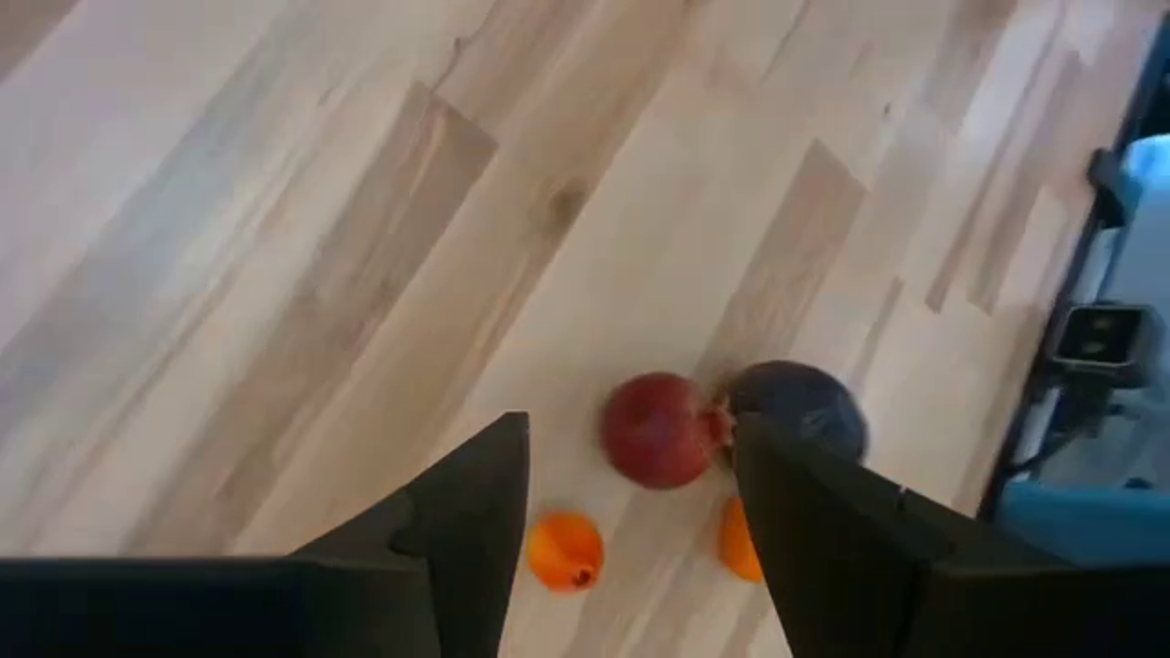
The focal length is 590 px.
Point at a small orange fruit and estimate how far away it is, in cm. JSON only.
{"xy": [567, 551], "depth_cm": 22.8}
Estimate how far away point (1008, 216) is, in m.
0.38
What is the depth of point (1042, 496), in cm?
38.0
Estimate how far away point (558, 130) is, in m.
0.25
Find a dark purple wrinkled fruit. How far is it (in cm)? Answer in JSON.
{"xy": [787, 392], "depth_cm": 24.6}
